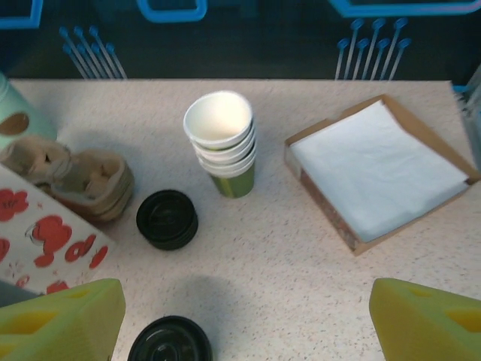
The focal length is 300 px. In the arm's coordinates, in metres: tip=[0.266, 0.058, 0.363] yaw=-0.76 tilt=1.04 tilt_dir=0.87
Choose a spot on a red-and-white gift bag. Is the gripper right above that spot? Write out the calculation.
Red-and-white gift bag: pixel (52, 251)
Where the gripper would land: (273, 353)
Offset right in the picture ≈ -0.277 m
Offset up in the picture ≈ 0.112 m
Picture right, in the arm's axes = (cos(yaw), sin(yaw)) = (cos(-0.76), sin(-0.76)) = (0.725, -0.689)
Picture up, in the arm's axes = (-sin(yaw), cos(yaw)) = (0.689, 0.725)
Move = offset right * picture right + offset up * picture up = -0.277 * (0.725, -0.689) + 0.112 * (0.689, 0.725) = (-0.124, 0.272) m
Goal = tip + move = (0.266, 0.058) + (-0.124, 0.272) = (0.142, 0.330) m
Distance to move = sqrt((-0.124)^2 + 0.272^2) = 0.299 m
Lined up (within 0.02 m)? 0.299 >= 0.02, so no
